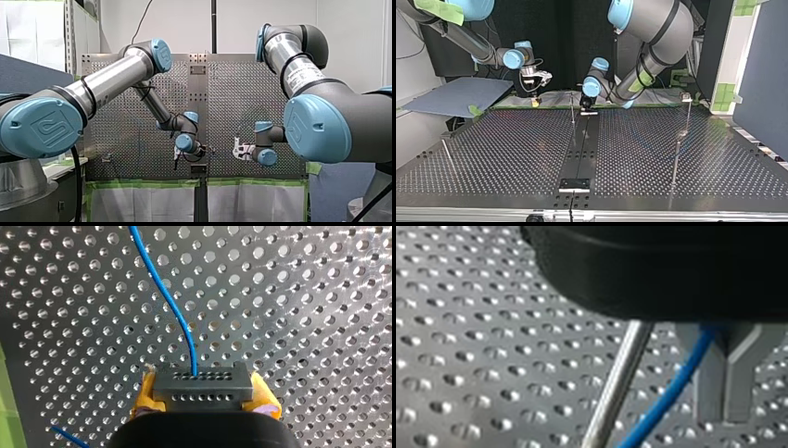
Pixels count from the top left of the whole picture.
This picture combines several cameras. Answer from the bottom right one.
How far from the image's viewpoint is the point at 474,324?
292mm

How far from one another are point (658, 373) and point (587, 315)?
0.06m

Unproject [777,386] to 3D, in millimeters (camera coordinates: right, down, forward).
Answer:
(96, 26, 340)

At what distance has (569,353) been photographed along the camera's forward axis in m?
0.30

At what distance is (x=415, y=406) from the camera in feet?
0.73

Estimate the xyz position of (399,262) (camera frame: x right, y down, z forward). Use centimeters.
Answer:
(-8.8, -3.4, 32.5)

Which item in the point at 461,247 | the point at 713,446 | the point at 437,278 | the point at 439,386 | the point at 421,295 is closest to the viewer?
the point at 439,386

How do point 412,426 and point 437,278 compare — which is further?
point 437,278

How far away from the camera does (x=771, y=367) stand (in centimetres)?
36.5

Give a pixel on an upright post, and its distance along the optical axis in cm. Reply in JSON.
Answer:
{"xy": [607, 400], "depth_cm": 21.1}

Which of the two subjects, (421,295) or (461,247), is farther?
(461,247)

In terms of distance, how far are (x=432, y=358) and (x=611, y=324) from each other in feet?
0.37

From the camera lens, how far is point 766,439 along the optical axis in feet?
0.92

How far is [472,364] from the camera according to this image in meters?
0.26

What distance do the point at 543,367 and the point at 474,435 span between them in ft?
0.20

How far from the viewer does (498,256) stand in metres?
0.38

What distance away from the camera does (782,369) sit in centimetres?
36.5

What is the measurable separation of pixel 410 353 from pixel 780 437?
0.16 m
